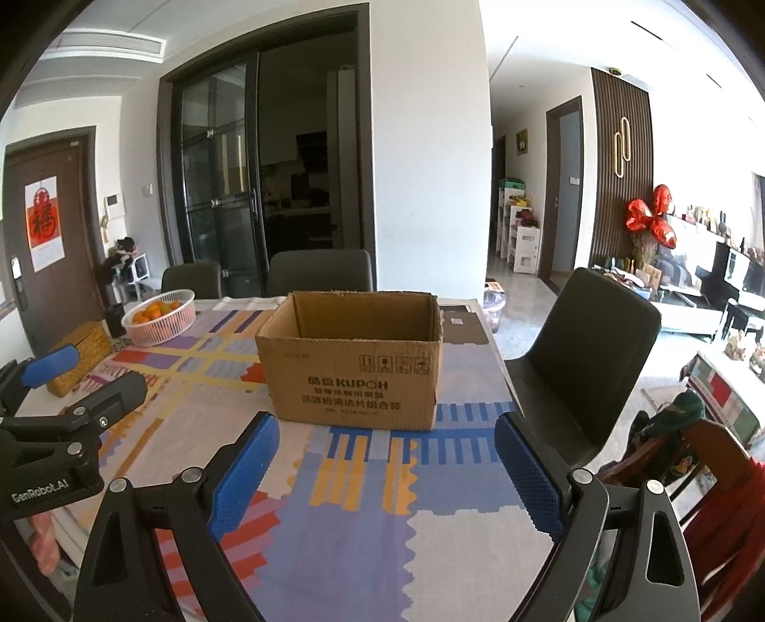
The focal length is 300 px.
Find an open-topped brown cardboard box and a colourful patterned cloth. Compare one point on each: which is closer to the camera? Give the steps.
Open-topped brown cardboard box: pixel (354, 364), depth ≈ 34.5 cm
Colourful patterned cloth: pixel (364, 503), depth ≈ 29.9 cm
Compare the depths: 29.9 < 34.5
Closer to the camera: colourful patterned cloth
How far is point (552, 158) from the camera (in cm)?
263.5
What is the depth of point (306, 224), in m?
2.738
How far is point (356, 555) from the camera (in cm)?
23.9
